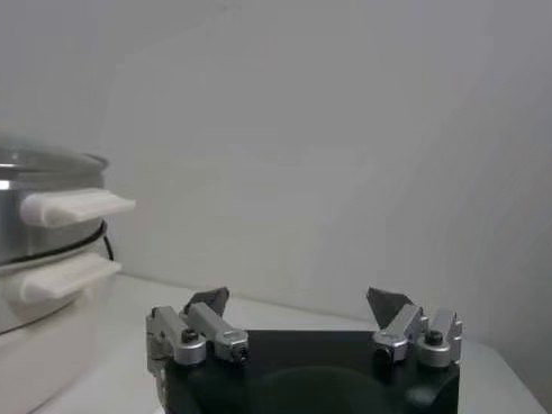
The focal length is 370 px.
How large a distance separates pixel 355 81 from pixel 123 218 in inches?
17.99

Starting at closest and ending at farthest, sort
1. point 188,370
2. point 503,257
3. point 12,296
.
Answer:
point 188,370
point 12,296
point 503,257

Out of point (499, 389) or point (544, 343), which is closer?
point (499, 389)

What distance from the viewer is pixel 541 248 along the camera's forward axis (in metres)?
0.516

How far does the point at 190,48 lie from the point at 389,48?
30.9 cm

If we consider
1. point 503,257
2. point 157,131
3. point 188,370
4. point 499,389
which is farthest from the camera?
point 157,131

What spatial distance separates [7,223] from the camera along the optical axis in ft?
0.876

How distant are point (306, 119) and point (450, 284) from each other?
0.332 meters

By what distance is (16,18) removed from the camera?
2.119ft

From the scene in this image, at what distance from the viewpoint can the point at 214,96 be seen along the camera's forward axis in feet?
1.949

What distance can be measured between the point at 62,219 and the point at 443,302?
520 mm

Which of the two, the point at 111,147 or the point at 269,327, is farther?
the point at 111,147

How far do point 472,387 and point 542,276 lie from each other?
0.200m

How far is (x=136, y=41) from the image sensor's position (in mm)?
608

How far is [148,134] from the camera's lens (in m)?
0.628

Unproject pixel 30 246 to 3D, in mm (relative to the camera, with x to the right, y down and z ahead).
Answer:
(-190, 31, 286)

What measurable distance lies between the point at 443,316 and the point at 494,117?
0.440 meters

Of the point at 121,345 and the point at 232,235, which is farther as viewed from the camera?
the point at 232,235

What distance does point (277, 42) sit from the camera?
0.562 meters

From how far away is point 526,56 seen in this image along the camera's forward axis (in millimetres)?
485

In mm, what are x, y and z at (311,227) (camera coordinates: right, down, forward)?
(57, 33, 586)

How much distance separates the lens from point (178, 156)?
0.622 m

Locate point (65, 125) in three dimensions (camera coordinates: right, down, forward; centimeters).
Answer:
(-37.4, -14.5, 65.7)
